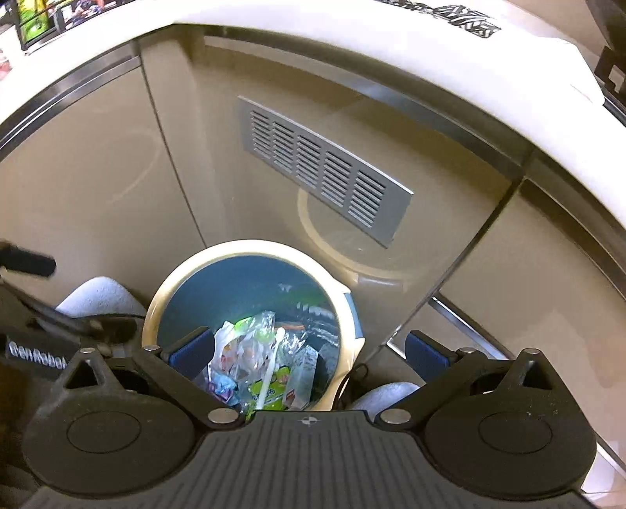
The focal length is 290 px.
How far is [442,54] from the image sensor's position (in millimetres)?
114

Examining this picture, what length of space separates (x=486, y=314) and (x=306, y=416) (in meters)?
0.242

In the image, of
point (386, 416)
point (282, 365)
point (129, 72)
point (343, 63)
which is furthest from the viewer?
point (282, 365)

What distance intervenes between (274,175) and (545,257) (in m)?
0.307

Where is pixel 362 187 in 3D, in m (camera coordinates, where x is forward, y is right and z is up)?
(0.261, 0.045, 0.069)

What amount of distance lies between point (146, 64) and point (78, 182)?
0.175 meters

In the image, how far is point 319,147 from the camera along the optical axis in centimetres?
26.4

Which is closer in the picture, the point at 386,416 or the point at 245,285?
the point at 386,416

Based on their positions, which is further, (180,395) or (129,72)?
(129,72)

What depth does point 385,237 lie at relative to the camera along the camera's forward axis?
0.282 metres

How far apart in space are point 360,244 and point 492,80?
23.1 cm

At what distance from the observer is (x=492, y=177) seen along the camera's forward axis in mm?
157

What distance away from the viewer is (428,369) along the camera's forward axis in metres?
0.107

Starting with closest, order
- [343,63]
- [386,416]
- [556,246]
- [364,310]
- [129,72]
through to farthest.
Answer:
[386,416] < [556,246] < [343,63] < [129,72] < [364,310]

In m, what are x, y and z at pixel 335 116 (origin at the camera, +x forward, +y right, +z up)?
(0.222, 0.018, 0.121)

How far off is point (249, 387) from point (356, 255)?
32.8 cm

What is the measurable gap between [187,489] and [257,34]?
0.292 metres

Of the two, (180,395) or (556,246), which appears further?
(556,246)

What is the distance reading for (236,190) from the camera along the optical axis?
0.459 m

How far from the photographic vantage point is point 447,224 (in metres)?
0.213

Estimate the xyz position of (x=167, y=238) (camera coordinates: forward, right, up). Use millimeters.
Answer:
(484, -265, 43)

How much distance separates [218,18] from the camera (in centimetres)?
19.1

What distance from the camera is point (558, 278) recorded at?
15.4 cm
